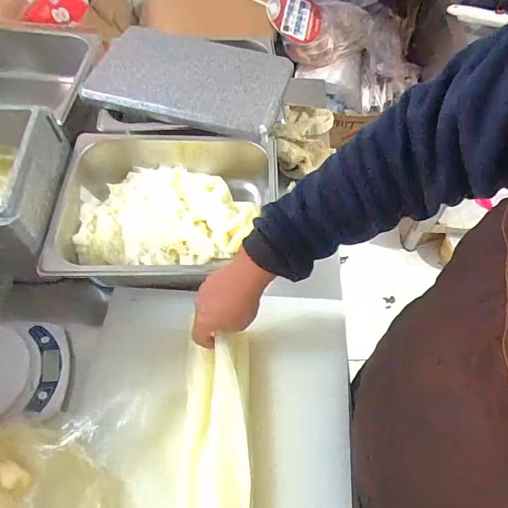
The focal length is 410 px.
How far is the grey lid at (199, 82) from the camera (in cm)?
76.2
